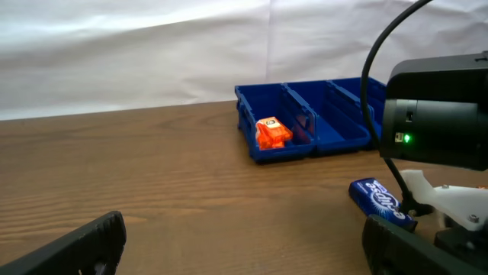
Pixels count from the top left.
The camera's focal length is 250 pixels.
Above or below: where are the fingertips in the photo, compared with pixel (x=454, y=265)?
Above.
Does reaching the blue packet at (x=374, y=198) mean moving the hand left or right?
Right.
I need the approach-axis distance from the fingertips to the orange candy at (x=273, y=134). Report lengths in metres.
0.301 metres.
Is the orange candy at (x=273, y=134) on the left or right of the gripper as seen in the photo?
Right.
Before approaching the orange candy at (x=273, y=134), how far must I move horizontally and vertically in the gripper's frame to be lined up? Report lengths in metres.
0.038 metres to the right, 0.102 metres down.
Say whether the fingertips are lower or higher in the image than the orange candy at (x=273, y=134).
Lower.
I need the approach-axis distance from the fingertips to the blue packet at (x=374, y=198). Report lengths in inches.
7.0 inches.
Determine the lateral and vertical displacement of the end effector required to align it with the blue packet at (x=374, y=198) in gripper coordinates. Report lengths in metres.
0.156 metres to the right, 0.129 metres down.
